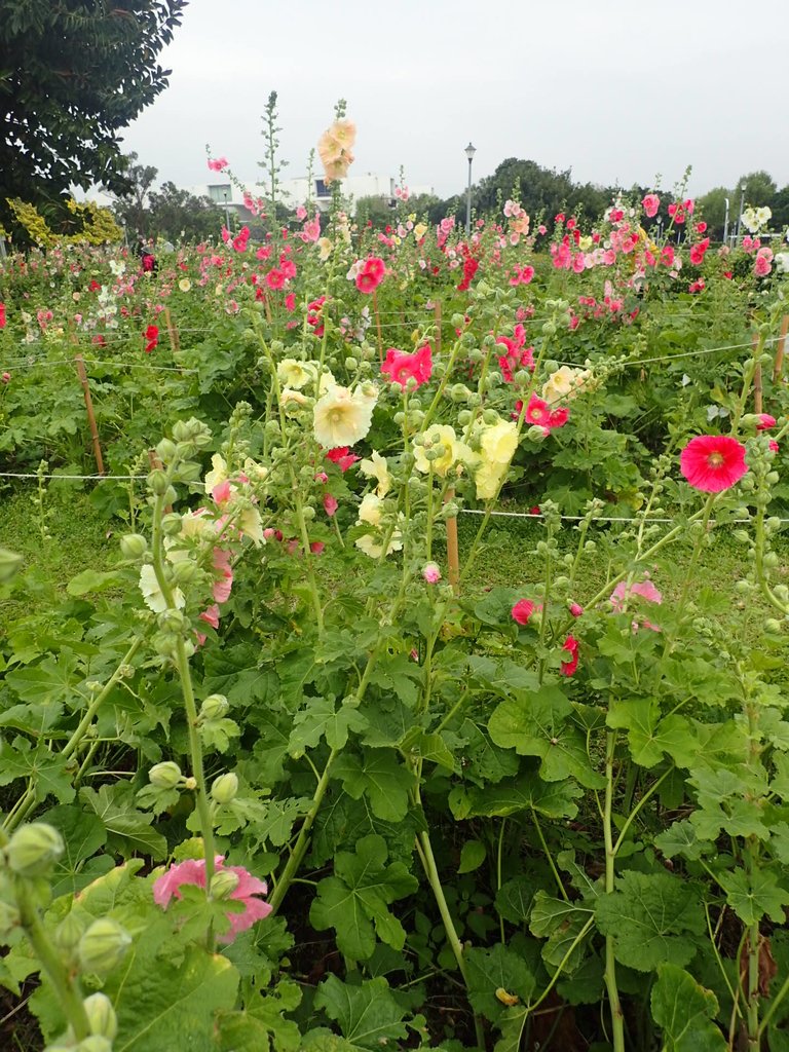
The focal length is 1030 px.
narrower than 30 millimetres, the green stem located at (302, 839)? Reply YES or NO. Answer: YES
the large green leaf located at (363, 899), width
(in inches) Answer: 5.9
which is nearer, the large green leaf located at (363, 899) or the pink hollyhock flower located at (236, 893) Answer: pink hollyhock flower
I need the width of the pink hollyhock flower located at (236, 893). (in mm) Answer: 115
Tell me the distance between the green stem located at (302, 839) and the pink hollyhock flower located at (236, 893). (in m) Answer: 0.239
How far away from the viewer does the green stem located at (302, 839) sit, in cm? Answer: 126.6
